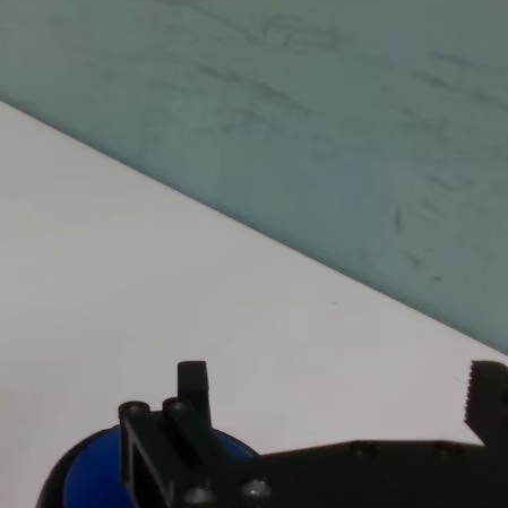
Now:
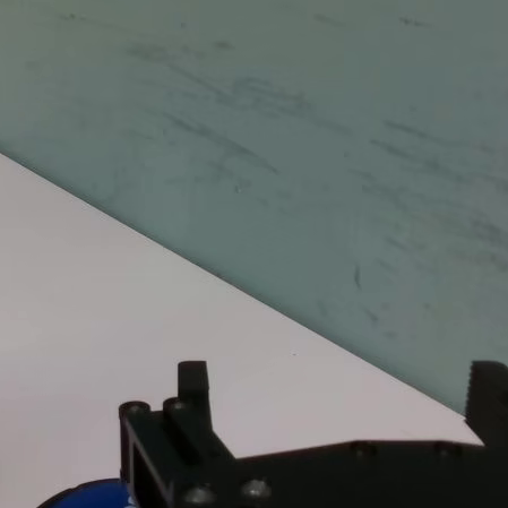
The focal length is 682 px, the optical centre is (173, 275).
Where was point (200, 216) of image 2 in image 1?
[231, 166]
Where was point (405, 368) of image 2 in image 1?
[450, 313]
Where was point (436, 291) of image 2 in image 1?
[483, 230]
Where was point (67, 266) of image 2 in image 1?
[96, 221]
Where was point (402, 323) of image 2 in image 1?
[446, 265]
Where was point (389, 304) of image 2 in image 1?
[433, 247]
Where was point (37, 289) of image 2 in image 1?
[66, 243]
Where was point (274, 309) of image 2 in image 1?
[310, 259]
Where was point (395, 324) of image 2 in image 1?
[439, 267]
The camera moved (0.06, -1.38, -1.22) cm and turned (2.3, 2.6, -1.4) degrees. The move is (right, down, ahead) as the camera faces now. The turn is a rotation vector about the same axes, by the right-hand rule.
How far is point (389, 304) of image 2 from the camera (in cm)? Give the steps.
Match in image 1: (433, 247)
Lens distortion: small
Without the rotation = (433, 247) rotated by (-2.3, -2.6, 1.4) degrees = (398, 281)
Parallax in y = 281 - 304 = -23 px
Pixels from centre = 281 - 275 = 6 px
Depth = (focal length · move down - pixels from centre · move ahead) / parallax = (682 · (-1.38) - 6 · (-1.22)) / (-23) = (-941.16 - (-7.32)) / (-23) = -933.84 / (-23) = 40.6 cm
